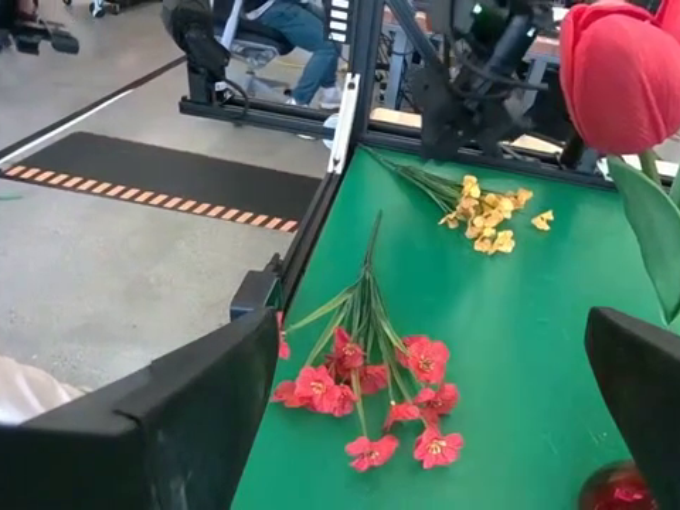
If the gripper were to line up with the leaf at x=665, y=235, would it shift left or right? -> right
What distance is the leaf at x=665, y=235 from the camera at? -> 16.4 cm
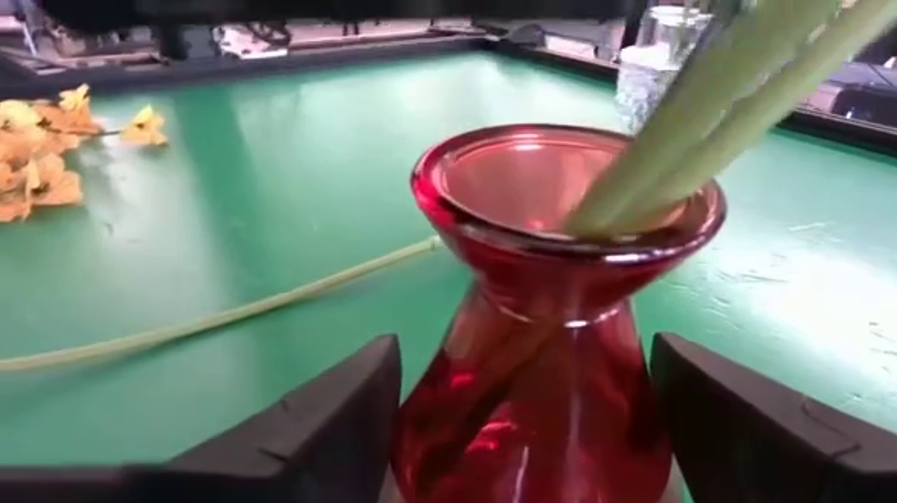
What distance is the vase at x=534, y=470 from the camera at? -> 8.7 cm
